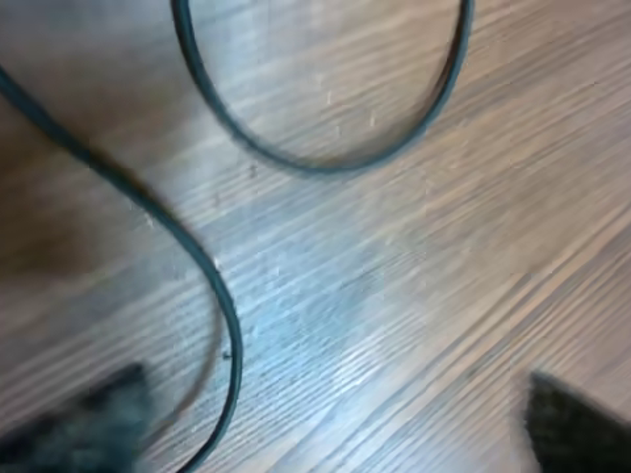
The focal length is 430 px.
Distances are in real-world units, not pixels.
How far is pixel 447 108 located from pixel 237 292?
0.299 feet

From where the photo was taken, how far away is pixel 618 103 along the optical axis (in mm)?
171

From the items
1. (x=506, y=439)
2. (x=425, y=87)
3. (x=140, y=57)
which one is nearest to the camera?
(x=140, y=57)

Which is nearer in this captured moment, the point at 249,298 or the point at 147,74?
the point at 147,74

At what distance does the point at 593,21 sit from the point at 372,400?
0.556 ft

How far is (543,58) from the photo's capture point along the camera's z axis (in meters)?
0.148

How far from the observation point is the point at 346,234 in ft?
0.468

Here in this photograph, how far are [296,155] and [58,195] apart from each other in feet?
0.202

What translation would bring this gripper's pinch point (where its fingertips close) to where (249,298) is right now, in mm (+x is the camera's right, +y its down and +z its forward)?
(-26, -14, 42)

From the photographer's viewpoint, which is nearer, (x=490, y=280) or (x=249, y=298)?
(x=249, y=298)

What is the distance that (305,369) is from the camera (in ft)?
0.513

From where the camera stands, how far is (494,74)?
5.61 inches

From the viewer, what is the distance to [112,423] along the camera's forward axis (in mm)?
75

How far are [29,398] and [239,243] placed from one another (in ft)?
0.234

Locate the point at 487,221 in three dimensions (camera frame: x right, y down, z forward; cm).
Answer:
(6.8, -0.6, 16.5)

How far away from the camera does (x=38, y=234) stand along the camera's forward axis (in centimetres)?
10.9

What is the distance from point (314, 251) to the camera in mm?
140

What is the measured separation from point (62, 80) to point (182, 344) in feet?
0.257

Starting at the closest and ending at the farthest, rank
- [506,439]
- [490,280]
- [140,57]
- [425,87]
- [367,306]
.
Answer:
[140,57]
[425,87]
[367,306]
[490,280]
[506,439]

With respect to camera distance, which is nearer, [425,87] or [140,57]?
[140,57]

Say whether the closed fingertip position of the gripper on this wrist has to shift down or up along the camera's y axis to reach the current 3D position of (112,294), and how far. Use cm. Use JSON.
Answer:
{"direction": "up", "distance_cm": 1.8}

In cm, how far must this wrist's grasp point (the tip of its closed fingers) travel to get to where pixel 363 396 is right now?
8.5

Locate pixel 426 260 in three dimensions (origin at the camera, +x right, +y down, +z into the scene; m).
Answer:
(0.042, 0.009, 0.160)

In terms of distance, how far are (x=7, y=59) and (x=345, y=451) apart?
0.174 m

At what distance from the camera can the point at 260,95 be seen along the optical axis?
4.58 inches

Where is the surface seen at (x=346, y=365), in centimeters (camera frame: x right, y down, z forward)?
(1.2, 5.0, 16.4)

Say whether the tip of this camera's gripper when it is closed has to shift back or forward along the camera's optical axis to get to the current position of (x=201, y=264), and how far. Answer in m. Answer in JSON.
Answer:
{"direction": "forward", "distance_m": 0.032}
